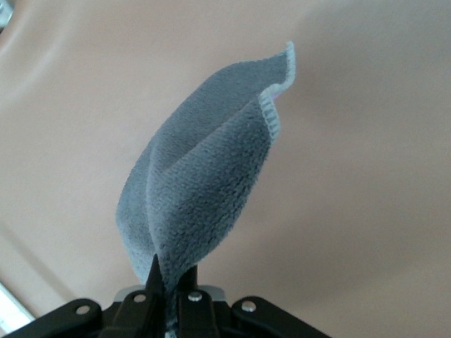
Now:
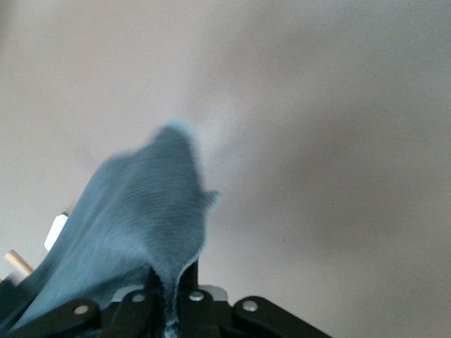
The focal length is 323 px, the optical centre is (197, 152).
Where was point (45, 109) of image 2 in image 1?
out of view
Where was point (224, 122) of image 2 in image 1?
[115, 240]
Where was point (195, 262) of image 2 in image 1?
on the gripper
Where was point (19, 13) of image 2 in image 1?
out of view
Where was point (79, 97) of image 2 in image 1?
[1, 186]
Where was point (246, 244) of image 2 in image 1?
hidden
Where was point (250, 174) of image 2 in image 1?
[131, 277]
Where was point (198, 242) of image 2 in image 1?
moved
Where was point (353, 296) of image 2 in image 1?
out of view
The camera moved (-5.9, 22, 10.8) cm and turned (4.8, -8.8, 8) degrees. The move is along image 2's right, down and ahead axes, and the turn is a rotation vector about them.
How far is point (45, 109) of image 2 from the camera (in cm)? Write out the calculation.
In image 1: out of view, so can't triangulate
Depth ≈ 49.4 cm
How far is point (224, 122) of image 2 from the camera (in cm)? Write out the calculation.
In image 1: (115, 240)
Lens distortion: small
With the camera's turn undone = (115, 240) rotated by (-4.8, 8.8, -8) degrees = (179, 275)
Disparity in y = 275 - 122 = 153 px
Pixels from centre = 275 - 152 = 123 px
Depth = (focal length · move down - pixels from centre · move ahead) / disparity = (323 · 22 - 123 · 10.8) / 153 = (7106 - 1328.4) / 153 = 5777.6 / 153 = 37.8 cm
